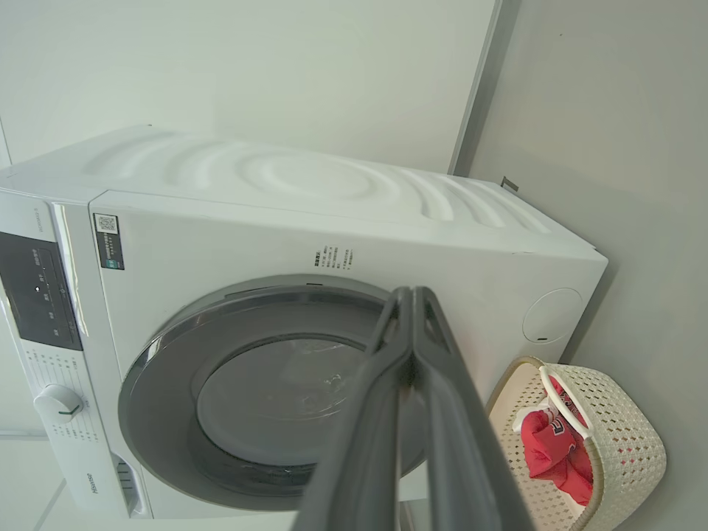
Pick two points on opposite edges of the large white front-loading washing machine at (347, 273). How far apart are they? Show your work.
Real size: about 79.3 cm
Opposite edges: (27, 377), (539, 212)
Size in the image = sqrt((539 - 27)^2 + (377 - 212)^2) = 538 px
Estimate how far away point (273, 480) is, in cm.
62.2
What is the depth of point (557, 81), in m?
0.772
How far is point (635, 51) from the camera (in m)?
0.570
